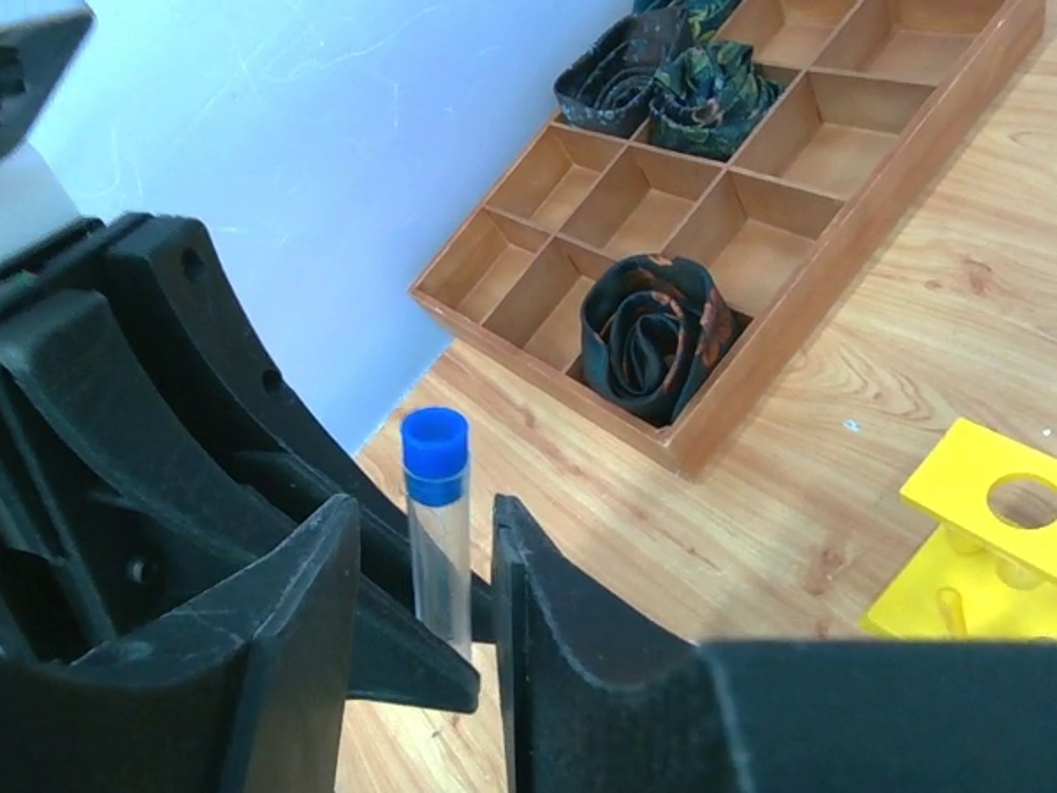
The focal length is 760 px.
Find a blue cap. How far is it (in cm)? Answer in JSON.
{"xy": [433, 429], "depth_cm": 14.4}
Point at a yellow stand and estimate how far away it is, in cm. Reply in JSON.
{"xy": [998, 581], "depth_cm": 32.3}
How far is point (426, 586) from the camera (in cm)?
16.3
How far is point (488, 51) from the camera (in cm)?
55.4
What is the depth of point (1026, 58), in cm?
44.9
